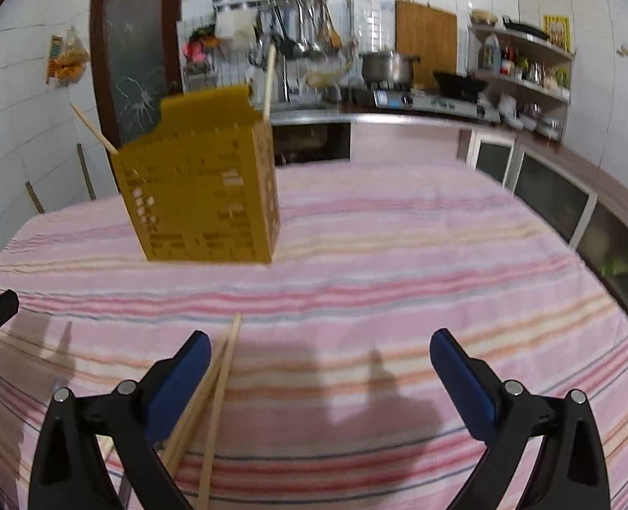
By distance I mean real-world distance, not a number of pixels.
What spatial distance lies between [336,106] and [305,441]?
1232mm

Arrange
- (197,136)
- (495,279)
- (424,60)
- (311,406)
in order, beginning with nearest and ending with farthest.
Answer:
(311,406), (197,136), (495,279), (424,60)

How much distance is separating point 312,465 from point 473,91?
1515 mm

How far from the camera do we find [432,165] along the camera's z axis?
0.432 m

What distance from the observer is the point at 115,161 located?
19.4 cm

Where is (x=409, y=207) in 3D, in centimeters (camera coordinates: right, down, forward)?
(12.2, -6.0, 32.6)

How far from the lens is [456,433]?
0.396 feet

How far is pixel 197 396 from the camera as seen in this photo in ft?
0.496

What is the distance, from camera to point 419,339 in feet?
0.587

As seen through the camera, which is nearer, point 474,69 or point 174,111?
point 174,111

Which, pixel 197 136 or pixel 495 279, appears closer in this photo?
pixel 197 136

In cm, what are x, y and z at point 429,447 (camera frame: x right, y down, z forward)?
(6.7, 11.4, 11.8)

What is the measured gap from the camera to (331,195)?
35.1cm

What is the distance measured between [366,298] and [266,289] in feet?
0.278

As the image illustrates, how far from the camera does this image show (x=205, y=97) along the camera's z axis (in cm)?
23.1

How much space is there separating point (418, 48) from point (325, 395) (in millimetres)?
1759

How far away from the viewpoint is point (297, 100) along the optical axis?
4.115 ft

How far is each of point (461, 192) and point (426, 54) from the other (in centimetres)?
145.3

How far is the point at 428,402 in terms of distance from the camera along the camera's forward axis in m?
0.141

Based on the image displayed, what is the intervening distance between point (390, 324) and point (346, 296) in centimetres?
4.4

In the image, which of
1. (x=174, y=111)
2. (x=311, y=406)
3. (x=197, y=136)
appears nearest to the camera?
(x=311, y=406)

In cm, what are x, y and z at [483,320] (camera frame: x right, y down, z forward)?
(13.7, 5.3, 18.3)
